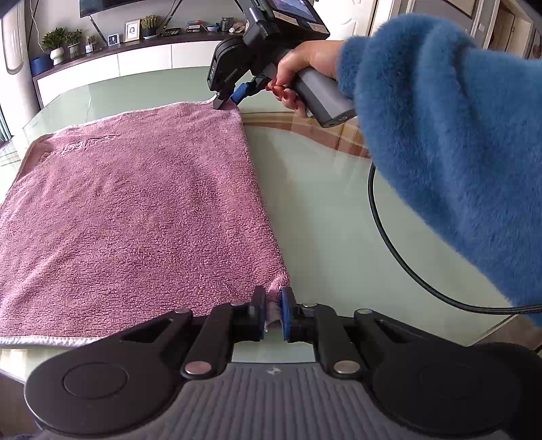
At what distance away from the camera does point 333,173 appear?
0.317 m

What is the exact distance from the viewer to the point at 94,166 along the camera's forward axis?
27.1cm

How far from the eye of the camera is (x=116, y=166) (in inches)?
10.75

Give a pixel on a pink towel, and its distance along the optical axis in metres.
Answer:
(136, 210), 0.234 metres

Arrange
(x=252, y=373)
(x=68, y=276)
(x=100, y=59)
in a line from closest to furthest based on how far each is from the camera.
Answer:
(x=252, y=373) < (x=68, y=276) < (x=100, y=59)

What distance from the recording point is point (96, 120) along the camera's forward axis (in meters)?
0.348

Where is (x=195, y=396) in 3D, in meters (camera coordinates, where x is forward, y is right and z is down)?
(0.050, -0.019, 0.038)

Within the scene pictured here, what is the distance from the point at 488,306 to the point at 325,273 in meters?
0.217

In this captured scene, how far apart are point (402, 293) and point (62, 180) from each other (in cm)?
43.4

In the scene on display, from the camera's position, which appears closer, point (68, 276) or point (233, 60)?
point (68, 276)

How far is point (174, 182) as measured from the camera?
26.2 centimetres

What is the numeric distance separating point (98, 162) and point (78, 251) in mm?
150

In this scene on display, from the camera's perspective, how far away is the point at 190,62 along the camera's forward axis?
4.282 feet

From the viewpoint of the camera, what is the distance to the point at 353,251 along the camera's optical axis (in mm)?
241

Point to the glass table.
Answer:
(322, 203)

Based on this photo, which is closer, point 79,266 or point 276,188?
point 79,266

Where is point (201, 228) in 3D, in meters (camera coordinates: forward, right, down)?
(0.230, -0.067, -0.008)

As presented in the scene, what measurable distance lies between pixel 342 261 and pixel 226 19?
193.5cm

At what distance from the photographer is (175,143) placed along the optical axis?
30.6 centimetres
